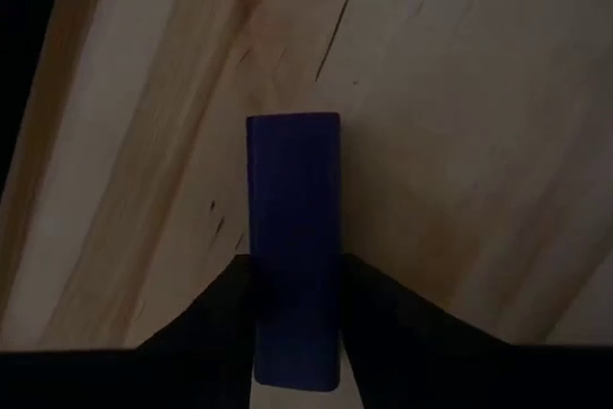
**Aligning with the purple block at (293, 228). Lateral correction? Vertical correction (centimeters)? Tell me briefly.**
0.3 cm to the left and 2.0 cm up.

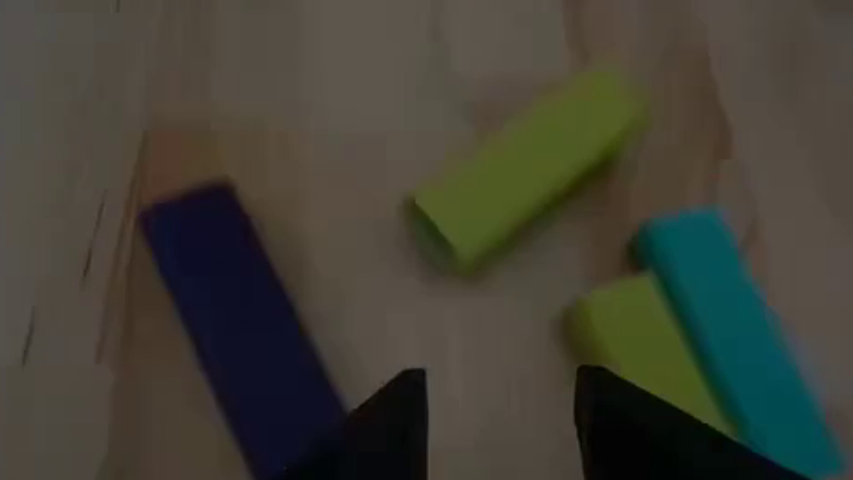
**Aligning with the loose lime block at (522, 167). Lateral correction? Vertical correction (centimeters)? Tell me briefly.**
1.0 cm to the right and 3.1 cm up.

